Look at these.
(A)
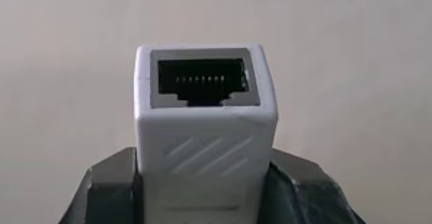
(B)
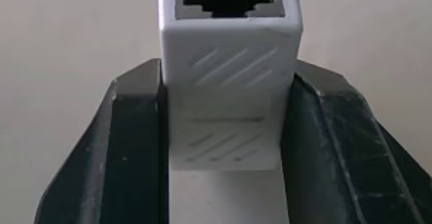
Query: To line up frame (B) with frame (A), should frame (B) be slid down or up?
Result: down
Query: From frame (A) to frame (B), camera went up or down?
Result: down
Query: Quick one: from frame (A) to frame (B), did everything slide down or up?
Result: up
